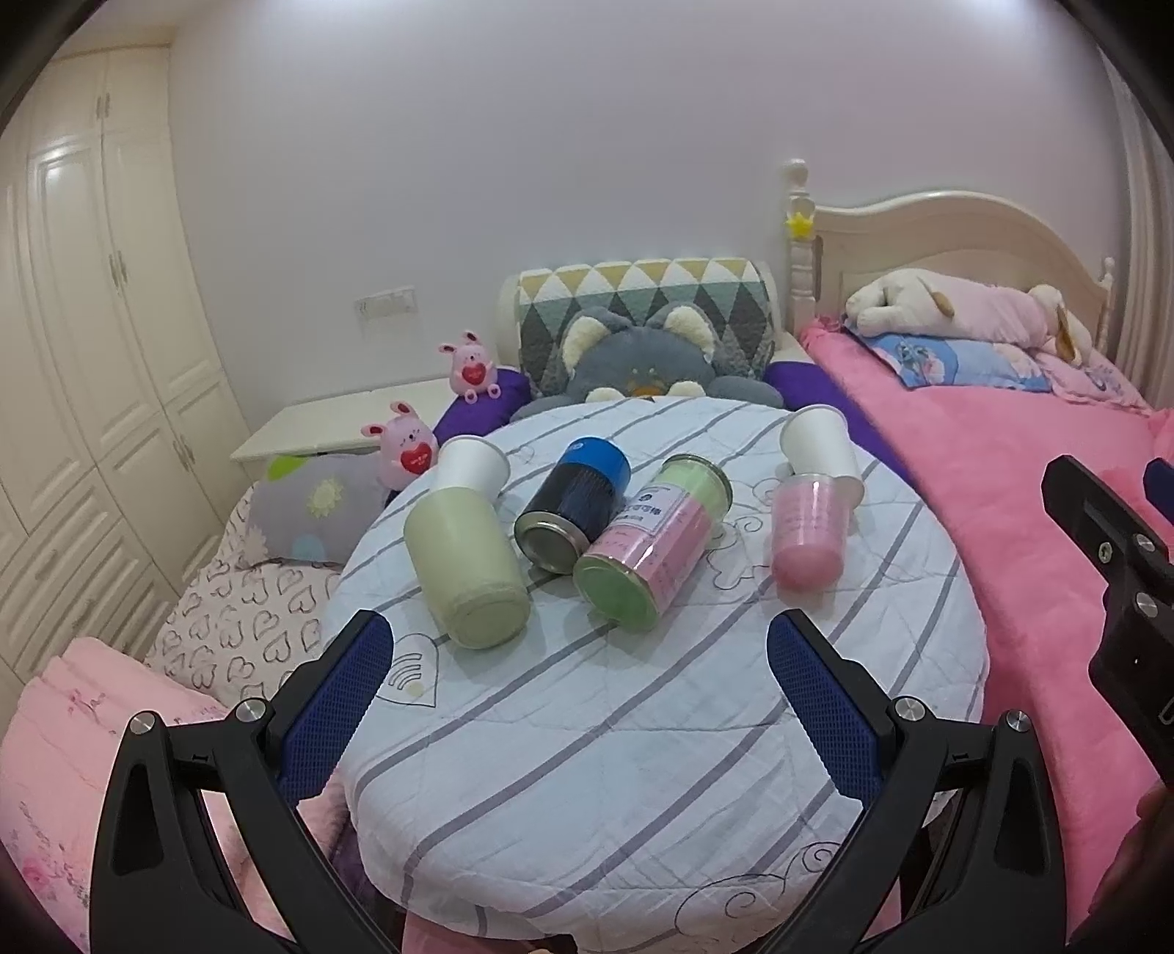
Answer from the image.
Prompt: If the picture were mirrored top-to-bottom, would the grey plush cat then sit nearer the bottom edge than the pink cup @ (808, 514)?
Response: yes

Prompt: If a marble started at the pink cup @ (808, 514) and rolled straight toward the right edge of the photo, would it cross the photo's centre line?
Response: no

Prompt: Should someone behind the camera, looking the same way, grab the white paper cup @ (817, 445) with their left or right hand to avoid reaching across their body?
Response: right

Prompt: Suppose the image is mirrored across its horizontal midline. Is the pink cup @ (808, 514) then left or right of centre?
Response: right

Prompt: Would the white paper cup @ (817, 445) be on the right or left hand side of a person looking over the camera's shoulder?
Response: right

